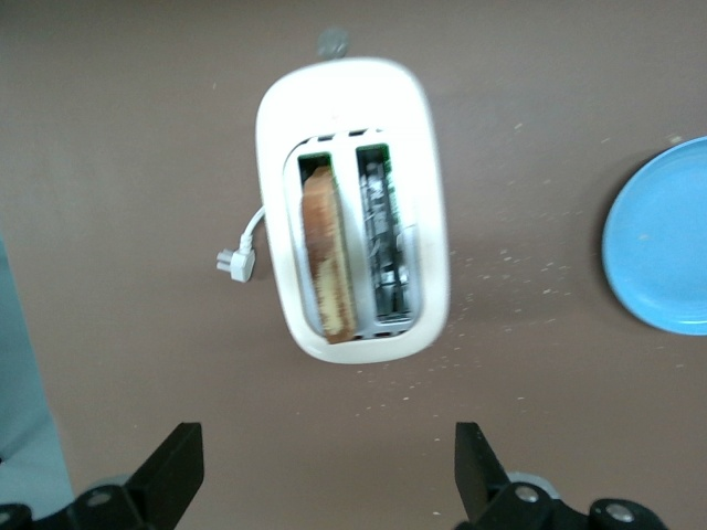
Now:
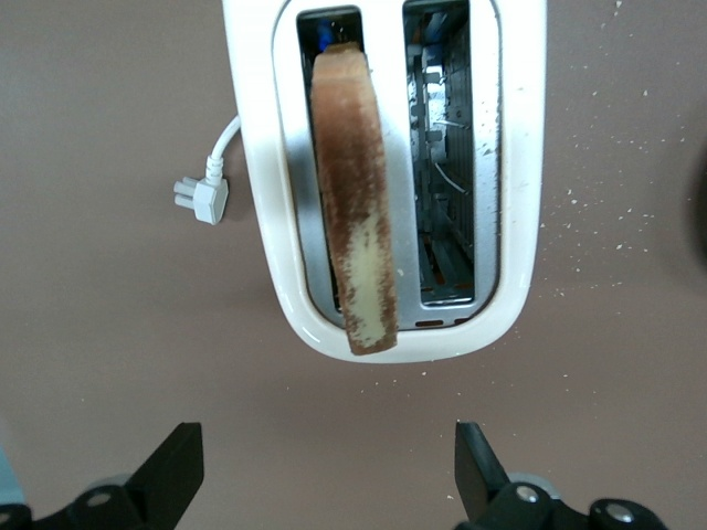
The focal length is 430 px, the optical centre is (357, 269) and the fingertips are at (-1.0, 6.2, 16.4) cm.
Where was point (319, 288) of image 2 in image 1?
[312, 316]
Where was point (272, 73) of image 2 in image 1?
[283, 190]
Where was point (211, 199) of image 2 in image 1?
[243, 263]
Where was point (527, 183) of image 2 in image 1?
[434, 243]
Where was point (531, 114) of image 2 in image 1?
[430, 204]
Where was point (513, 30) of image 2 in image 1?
[412, 162]
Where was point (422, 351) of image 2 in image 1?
[379, 352]
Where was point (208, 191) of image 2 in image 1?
[241, 258]
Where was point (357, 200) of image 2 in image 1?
[321, 251]
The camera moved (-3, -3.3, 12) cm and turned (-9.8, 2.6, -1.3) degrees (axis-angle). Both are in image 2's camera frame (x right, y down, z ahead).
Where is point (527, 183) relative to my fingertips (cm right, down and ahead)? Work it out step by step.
In image 1: (434, 243)
Lens distortion: small
With the camera's turn undone = (434, 243) rotated by (9.8, -2.6, 1.3) degrees = (417, 170)
Parallax in x = 417 − 527 = -110 px
Pixels from centre = 417 − 357 = 60 px
Depth = (focal length × move right − pixels from centre × move ahead) ÷ parallax = (430 × (-3) − 60 × 12) ÷ (-110) = (-1290 − 720) ÷ (-110) = -2010 ÷ (-110) = 18.3 cm
Right of the camera = (x − centre x) × depth ÷ focal length = (527 − 357) × 18.3 ÷ 430 = 7.2 cm
Down from the camera = (y − centre y) × depth ÷ focal length = (183 − 269) × 18.3 ÷ 430 = -3.7 cm
From the fingertips = (right, down, depth) − fingertips = (7.2, -3.7, 18.3) − (-1.0, 6.2, 16.4) = (8.2, -9.9, 1.9) cm
Between the fingers? no
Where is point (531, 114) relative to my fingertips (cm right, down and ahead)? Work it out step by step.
In image 1: (430, 204)
Lens distortion: small
With the camera's turn undone = (430, 204) rotated by (9.8, -2.6, 1.3) degrees = (415, 128)
Parallax in x = 415 − 531 = -116 px
Pixels from centre = 415 − 357 = 58 px
Depth = (focal length × move right − pixels from centre × move ahead) ÷ parallax = (430 × (-3) − 58 × 12) ÷ (-116) = (-1290 − 696) ÷ (-116) = -1986 ÷ (-116) = 17.1 cm
Right of the camera ≈ 7.1 cm
Down from the camera ≈ -6.3 cm
From the fingertips = (right, down, depth) − fingertips = (7.1, -6.3, 17.1) − (-1.0, 6.2, 16.4) = (8.1, -12.5, 0.7) cm
Between the fingers? no
